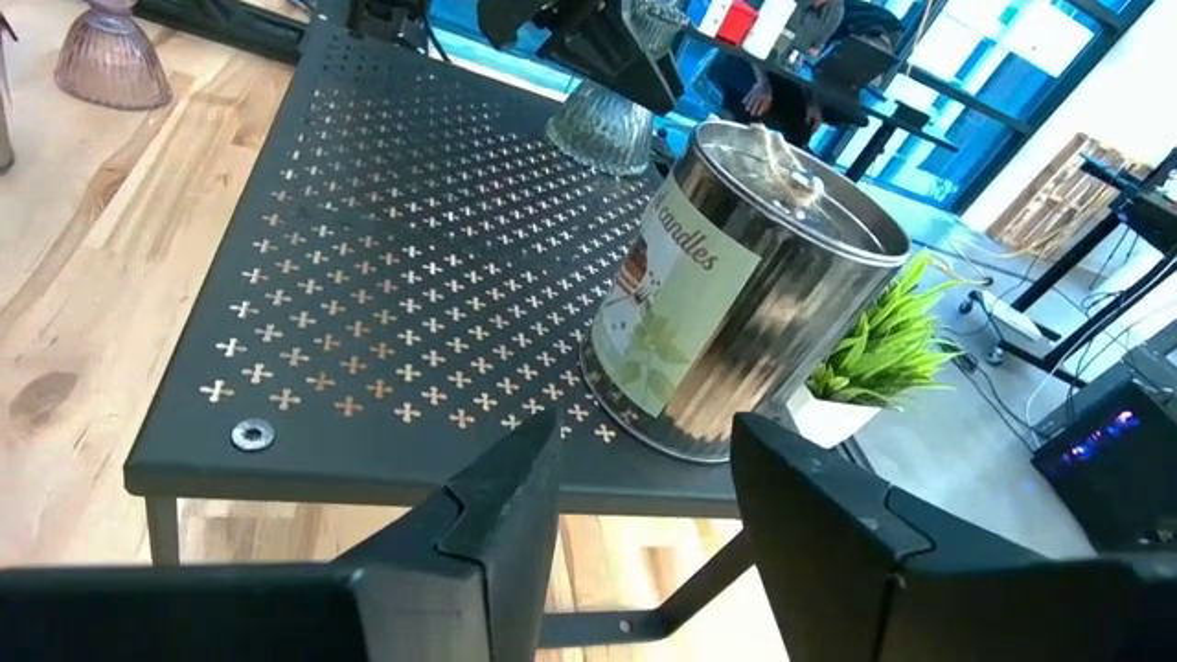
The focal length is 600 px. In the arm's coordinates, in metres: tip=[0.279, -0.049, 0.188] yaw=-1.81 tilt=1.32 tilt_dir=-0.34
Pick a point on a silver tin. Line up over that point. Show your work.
Silver tin: pixel (832, 247)
Going straight down, the gripper lands at: (540, 612)
Gap right in the picture ≈ 0.045 m
Gap up in the picture ≈ 0.061 m
Picture right, in the arm's axes = (cos(yaw), sin(yaw)) = (cos(-1.81), sin(-1.81)) = (-0.237, -0.972)
Picture up, in the arm's axes = (-sin(yaw), cos(yaw)) = (0.972, -0.237)
Move = gap right * picture right + gap up * picture up = 0.045 * (-0.237, -0.972) + 0.061 * (0.972, -0.237) = (0.049, -0.058) m
Target = tip + move = (0.279, -0.049) + (0.049, -0.058) = (0.328, -0.107) m
Distance to move = sqrt(0.049^2 + (-0.058)^2) = 0.076 m
Lined up before the move (within 0.02 m)? 0.076 >= 0.02, so no
